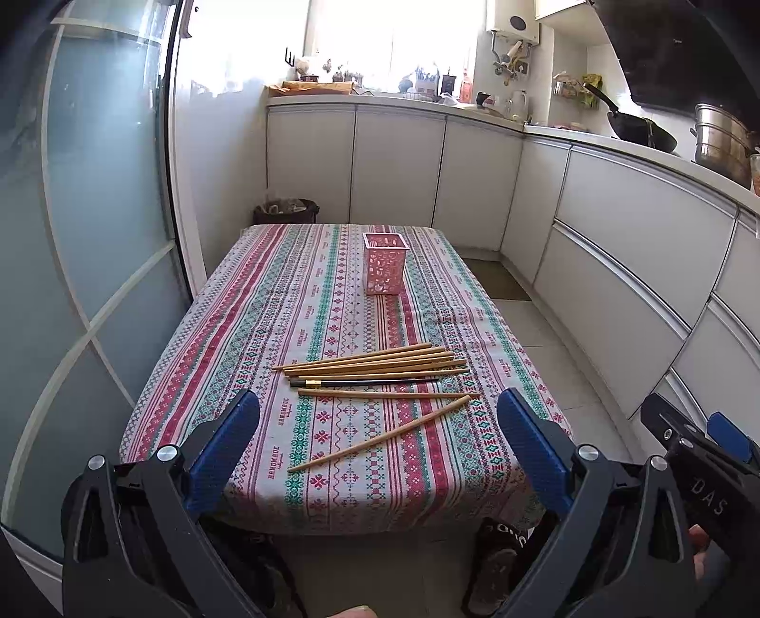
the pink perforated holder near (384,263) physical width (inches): 2.8
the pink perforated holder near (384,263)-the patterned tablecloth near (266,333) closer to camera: patterned tablecloth
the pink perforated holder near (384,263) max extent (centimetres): 12.5
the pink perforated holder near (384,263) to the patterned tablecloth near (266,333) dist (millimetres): 238
